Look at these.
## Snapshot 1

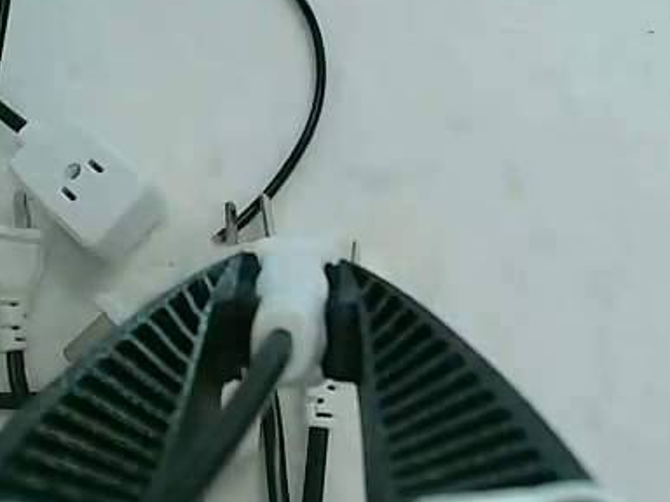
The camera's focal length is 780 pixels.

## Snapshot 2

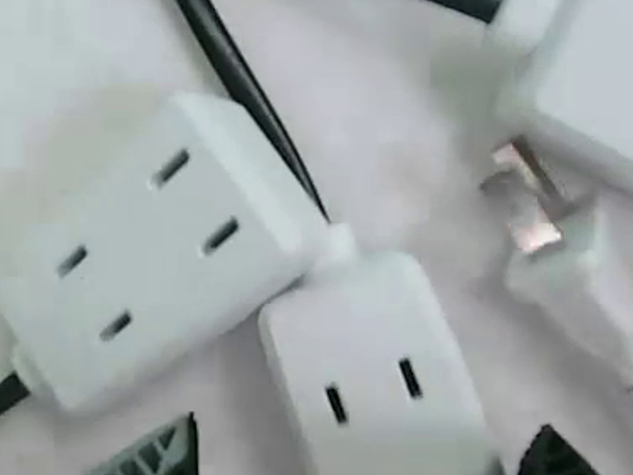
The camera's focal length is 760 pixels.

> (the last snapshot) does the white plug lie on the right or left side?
left
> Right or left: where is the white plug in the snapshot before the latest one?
left
